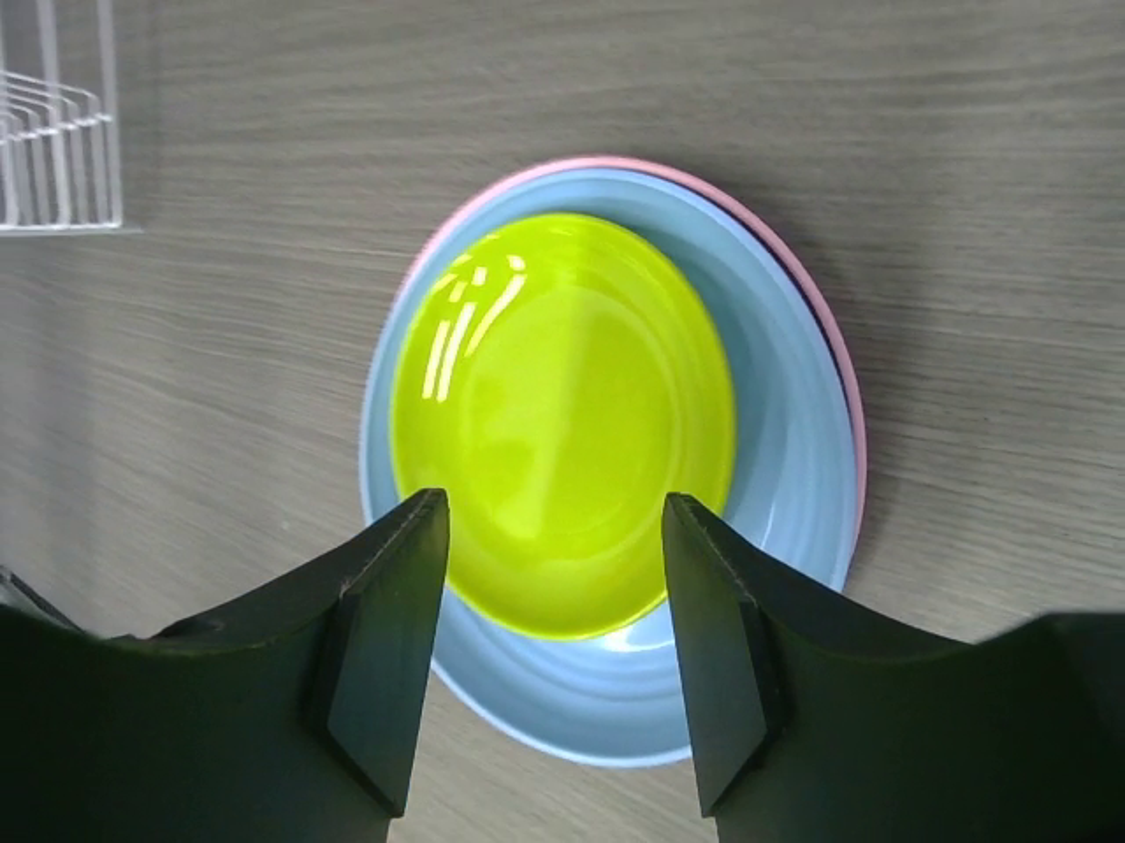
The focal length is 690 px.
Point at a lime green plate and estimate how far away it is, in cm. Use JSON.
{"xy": [565, 396], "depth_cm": 25.4}
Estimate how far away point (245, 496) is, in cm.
40.4
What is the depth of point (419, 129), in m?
0.300
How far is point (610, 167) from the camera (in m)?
0.219
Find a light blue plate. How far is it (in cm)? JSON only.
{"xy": [600, 701], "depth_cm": 24.5}
